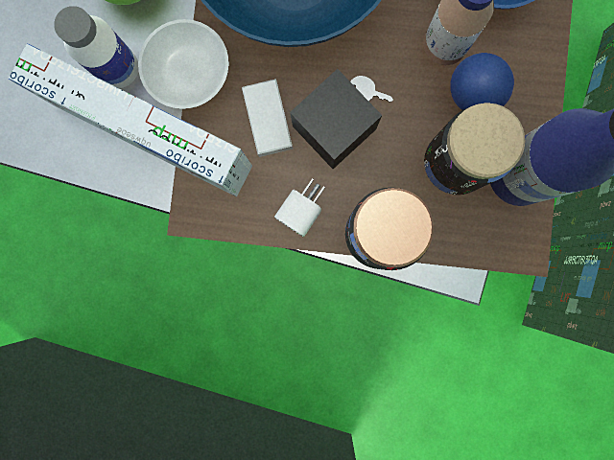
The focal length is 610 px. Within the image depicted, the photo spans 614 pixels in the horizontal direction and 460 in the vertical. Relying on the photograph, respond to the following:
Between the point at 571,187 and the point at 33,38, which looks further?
the point at 33,38

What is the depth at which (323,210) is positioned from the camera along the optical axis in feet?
1.94

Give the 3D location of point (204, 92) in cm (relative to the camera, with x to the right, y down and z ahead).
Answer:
(-9.9, -13.3, 59.2)

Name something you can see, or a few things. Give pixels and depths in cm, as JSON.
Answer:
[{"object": "block", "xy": [335, 119], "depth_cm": 53.8}, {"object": "bowl", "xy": [183, 63], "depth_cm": 59.8}, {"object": "key", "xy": [368, 88], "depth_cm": 59.3}, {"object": "ball", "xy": [482, 80], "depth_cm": 53.8}]

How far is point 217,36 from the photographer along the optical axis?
22.70 inches

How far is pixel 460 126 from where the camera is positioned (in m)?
0.48

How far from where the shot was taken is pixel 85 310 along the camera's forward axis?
52.83 inches

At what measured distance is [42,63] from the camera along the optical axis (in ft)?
1.68

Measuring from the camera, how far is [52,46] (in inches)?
23.93

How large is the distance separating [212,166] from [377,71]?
0.20 m

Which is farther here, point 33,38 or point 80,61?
point 33,38

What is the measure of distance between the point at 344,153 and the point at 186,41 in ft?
0.63

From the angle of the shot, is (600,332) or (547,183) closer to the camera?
(547,183)

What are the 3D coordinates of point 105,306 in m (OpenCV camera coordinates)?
(-0.443, 0.167, 1.341)

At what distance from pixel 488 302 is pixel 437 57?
853 mm

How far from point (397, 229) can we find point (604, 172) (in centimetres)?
15.1

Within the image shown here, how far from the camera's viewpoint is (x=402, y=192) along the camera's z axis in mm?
478

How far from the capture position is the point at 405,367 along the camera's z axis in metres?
1.32
